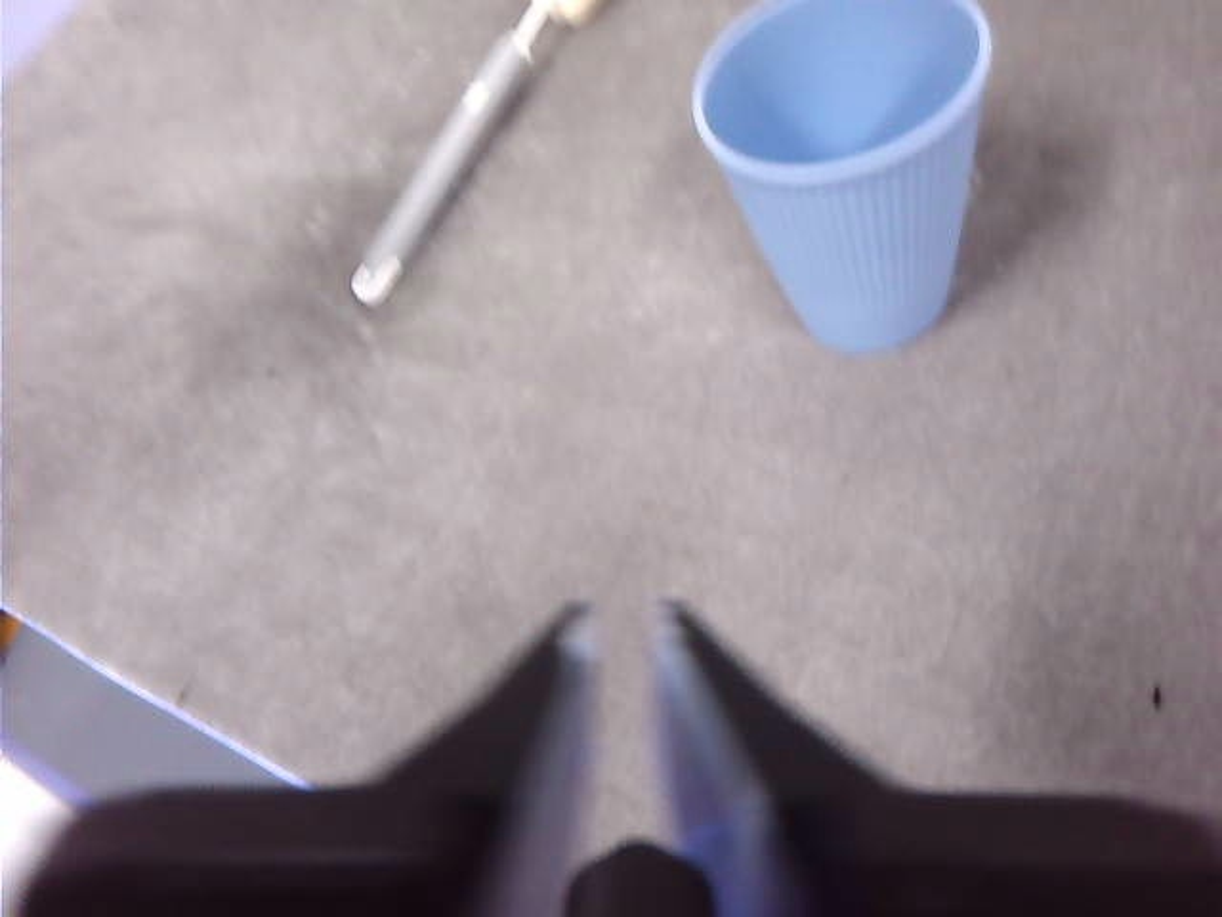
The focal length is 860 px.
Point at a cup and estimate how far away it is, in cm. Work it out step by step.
Pixel: (860, 182)
Opposite edges: (726, 176), (970, 176)
Span in the image = 970 - 726 = 244 px
True span ≈ 7.2 cm
Distance = focal length · true span / span in the image = 860 · 7.2 / 244 = 25.4 cm
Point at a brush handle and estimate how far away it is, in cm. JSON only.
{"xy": [449, 161], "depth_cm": 45.2}
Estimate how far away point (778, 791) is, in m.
0.079
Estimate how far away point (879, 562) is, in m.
0.285
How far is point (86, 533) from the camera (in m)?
0.423
